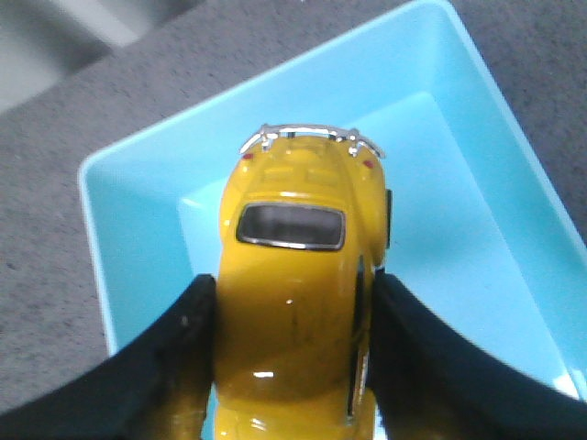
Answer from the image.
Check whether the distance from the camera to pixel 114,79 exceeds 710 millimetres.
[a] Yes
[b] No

[b] No

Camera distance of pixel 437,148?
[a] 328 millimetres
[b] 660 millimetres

[a] 328 millimetres

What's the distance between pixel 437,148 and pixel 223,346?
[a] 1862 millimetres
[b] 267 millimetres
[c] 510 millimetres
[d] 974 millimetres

[b] 267 millimetres

